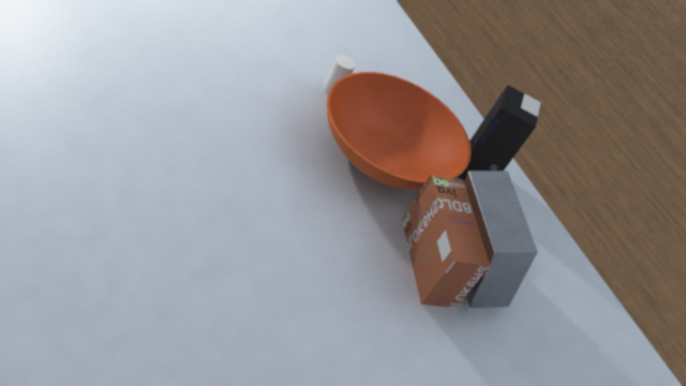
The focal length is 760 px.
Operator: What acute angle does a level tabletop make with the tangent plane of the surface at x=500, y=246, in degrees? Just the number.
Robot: 14
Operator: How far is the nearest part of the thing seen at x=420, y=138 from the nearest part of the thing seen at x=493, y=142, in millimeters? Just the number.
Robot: 4
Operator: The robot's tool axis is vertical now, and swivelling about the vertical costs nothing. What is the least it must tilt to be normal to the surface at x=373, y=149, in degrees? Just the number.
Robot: 0
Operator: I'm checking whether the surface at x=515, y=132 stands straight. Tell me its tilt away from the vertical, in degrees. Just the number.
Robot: 0
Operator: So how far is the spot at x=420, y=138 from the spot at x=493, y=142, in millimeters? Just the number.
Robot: 83
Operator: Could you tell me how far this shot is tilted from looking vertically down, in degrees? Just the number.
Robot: 48
